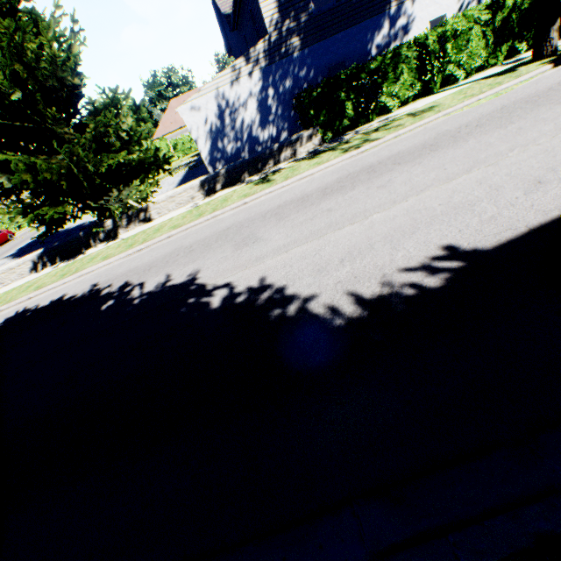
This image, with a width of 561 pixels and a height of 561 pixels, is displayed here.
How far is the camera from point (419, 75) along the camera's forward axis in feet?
40.3

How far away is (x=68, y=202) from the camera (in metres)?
10.0

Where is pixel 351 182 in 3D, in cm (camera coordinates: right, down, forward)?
(182, -249, 714)

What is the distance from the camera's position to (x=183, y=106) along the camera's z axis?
13.0 metres

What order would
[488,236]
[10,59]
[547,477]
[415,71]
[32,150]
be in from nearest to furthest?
[547,477], [488,236], [10,59], [32,150], [415,71]

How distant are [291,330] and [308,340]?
0.33 metres

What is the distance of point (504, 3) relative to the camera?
10406mm

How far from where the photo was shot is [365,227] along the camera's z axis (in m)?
5.07

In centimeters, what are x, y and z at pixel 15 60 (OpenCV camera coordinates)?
(-770, -638, 815)

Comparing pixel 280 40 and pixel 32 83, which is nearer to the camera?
pixel 32 83

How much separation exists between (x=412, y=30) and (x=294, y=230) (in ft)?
45.4

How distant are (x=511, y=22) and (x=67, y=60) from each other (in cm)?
1603

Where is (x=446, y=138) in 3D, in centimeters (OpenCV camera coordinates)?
(427, -366, 721)

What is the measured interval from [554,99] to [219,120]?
1212cm

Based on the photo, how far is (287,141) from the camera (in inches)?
440

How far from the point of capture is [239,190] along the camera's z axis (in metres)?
10.5

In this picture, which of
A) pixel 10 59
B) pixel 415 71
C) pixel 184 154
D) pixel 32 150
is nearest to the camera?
pixel 10 59

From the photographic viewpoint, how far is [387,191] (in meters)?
5.96

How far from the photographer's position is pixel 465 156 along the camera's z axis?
19.4 feet

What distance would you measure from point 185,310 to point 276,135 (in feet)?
40.0

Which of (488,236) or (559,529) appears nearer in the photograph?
(559,529)

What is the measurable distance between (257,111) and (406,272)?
13.0 metres
